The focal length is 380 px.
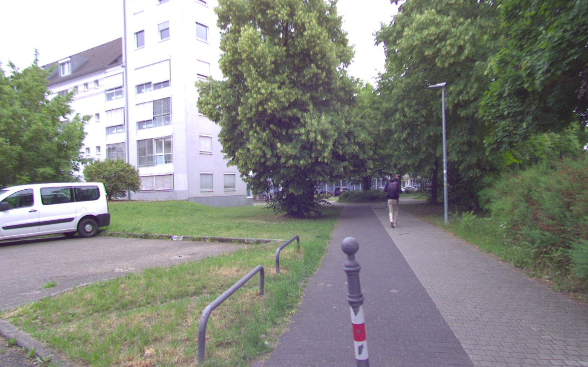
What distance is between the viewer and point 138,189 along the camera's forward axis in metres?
28.8

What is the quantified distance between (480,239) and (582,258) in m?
3.66

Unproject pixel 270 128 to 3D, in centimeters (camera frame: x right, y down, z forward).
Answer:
(-96, -217, 1510)

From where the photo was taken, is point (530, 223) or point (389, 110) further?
point (389, 110)

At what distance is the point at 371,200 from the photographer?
3043 cm

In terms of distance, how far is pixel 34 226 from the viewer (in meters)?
11.9

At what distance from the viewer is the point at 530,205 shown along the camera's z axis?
6313 mm

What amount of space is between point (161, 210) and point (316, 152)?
12.8 m

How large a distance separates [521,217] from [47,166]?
66.9ft

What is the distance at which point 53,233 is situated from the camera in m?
12.4

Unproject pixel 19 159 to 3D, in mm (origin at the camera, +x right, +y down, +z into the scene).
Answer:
(-13712, -1156, 18497)

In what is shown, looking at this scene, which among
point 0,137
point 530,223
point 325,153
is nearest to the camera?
point 530,223

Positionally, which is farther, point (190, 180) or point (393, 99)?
point (190, 180)

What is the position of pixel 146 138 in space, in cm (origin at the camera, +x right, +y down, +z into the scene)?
(-1254, -371, 3169)

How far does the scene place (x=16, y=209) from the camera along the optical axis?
42.3ft

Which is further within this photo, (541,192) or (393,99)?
(393,99)

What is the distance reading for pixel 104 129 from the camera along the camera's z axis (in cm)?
3472

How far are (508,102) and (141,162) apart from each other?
29.2 metres

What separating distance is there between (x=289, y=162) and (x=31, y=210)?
343 inches

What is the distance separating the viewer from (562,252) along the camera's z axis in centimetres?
550

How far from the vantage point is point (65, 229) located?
12.6 metres

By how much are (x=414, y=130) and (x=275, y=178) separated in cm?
589

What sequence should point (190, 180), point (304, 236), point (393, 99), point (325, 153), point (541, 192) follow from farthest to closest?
point (190, 180) → point (393, 99) → point (325, 153) → point (304, 236) → point (541, 192)
